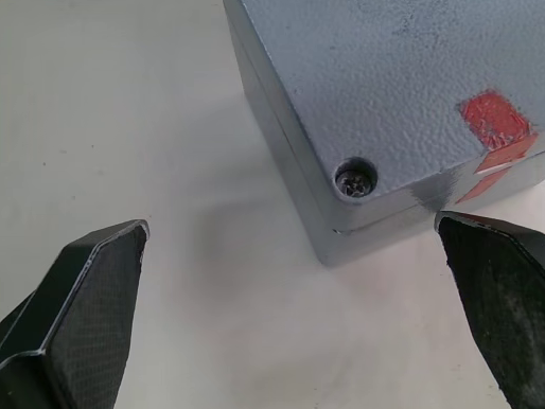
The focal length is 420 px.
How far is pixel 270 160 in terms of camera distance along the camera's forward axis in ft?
0.516

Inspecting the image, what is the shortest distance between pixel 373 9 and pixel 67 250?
82mm

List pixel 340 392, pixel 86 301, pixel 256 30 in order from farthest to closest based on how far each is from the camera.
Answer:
pixel 340 392 → pixel 256 30 → pixel 86 301

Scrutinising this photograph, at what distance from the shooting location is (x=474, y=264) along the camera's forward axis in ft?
0.278

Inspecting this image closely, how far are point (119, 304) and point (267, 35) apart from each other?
65 millimetres

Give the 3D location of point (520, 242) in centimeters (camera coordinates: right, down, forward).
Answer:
(4.4, 0.7, 7.3)

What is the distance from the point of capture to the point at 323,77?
0.285 feet

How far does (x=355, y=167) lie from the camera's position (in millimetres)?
81

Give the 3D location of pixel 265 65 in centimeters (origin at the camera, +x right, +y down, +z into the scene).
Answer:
(-0.2, -3.2, 9.6)

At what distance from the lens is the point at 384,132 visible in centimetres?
8.2

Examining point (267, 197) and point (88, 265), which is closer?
point (88, 265)

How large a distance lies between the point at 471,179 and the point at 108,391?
91mm

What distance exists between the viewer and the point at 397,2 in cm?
9.3

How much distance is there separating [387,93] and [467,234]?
0.033 m

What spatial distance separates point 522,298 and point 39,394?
78 mm

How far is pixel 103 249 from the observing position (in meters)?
0.075

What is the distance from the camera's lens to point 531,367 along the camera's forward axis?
0.228 ft

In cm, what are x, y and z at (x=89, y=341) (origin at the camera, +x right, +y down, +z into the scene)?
(-3.0, 2.3, 6.7)

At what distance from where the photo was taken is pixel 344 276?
5.50 inches

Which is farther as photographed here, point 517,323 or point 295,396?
point 295,396

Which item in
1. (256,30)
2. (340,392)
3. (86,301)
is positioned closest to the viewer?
(86,301)

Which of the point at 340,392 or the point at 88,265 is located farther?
the point at 340,392

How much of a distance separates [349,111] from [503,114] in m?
0.031
